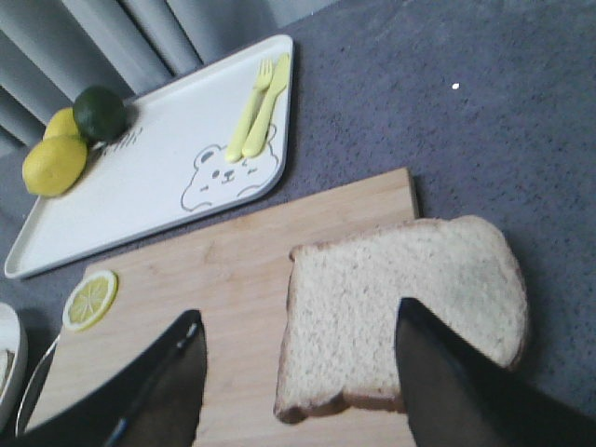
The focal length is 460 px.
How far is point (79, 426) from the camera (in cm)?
6.7
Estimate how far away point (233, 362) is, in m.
0.307
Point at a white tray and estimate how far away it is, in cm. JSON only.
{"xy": [164, 177], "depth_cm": 52.3}
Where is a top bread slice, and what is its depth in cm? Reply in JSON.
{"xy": [456, 264], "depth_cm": 25.5}
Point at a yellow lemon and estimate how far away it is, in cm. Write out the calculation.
Pixel: (54, 163)
Endpoints: (54, 137), (54, 196)
Apparent size = 196 - 137 = 59 px
True size ~ 7.5 cm
Depth = focal length * true size / apparent size = 460 * 7.5 / 59 = 58.5 cm
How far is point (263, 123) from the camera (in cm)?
48.6
